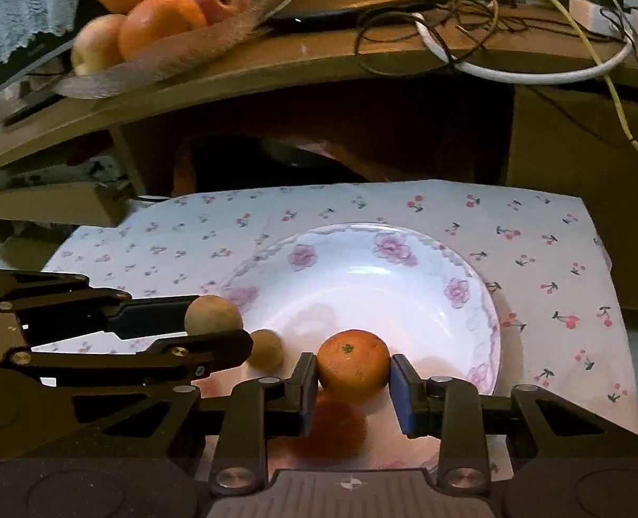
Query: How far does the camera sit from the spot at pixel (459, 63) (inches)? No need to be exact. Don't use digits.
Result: nine inches
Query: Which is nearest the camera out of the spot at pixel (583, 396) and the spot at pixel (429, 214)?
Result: the spot at pixel (583, 396)
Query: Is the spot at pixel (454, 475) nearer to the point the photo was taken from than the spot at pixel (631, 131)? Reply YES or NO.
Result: YES
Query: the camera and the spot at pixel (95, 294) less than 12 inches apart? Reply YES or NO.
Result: YES
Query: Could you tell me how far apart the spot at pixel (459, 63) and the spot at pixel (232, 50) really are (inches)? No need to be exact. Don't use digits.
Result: nine inches
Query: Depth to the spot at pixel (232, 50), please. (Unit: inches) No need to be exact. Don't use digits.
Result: fourteen inches
